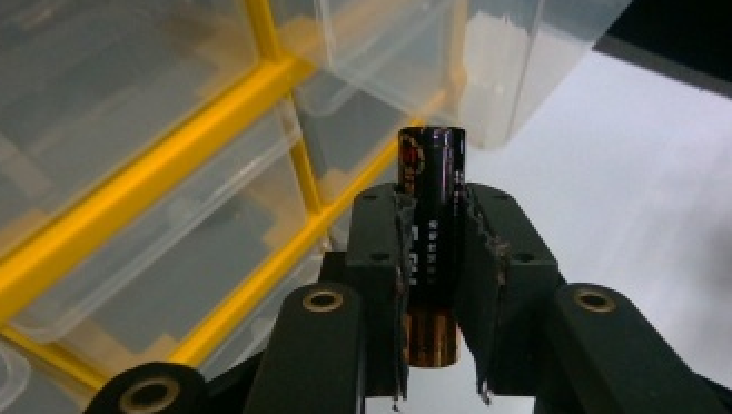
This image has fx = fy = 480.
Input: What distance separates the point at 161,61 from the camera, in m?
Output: 0.148 m
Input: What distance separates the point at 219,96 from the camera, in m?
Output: 0.172 m
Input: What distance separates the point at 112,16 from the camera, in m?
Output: 0.130 m
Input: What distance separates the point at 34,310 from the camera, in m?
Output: 0.145 m
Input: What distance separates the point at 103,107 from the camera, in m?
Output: 0.140 m
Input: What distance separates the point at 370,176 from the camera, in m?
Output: 0.281 m
